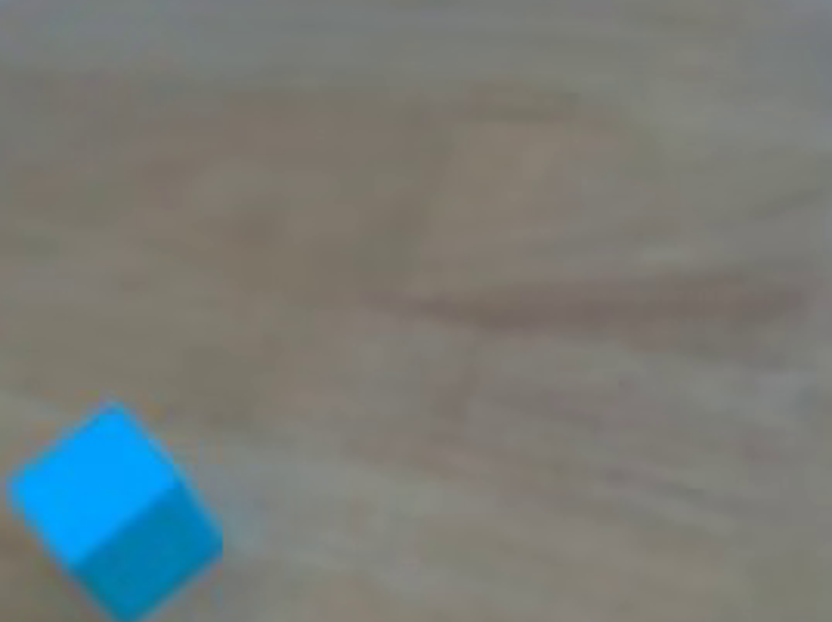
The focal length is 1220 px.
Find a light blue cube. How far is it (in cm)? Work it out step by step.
Pixel: (106, 502)
Edges: (59, 443), (178, 590)
Apparent size = √((178 - 59)² + (590 - 443)²) = 189 px
Actual size ≈ 4.2 cm
Distance = focal length × actual size / apparent size = 1220 × 4.2 / 189 = 27.1 cm
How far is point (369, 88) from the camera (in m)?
0.372
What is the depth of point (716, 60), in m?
0.345
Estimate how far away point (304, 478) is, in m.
0.291
